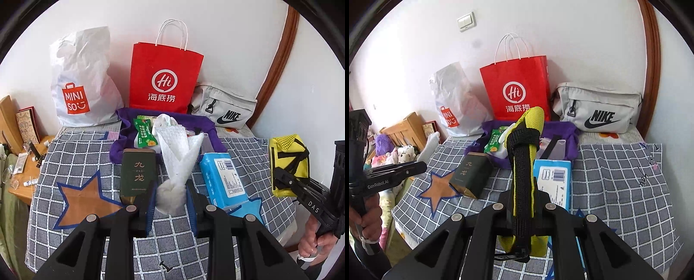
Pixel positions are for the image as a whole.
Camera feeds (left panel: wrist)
what depth is the white towel at (x=179, y=163) at
(in centimetres) No need to be exact. Reply in plain English.
From the viewpoint of this photo, the white towel at (x=179, y=163) is 12 centimetres away.

Say the depth of the spot at (x=176, y=75). (in centimetres) No need to be exact. Reply in plain English.
From the lens, the spot at (x=176, y=75) is about 39 centimetres away.

I need to know if the purple cloth bin at (x=120, y=138) is closer than 80 centimetres to the camera.
Yes.

What's the straight distance from the spot at (x=237, y=108) over to the spot at (x=102, y=174) (centimetres)? No need to be exact. Reply in plain English.
A string stretched from the spot at (x=237, y=108) to the spot at (x=102, y=174) would measure 57 centimetres.

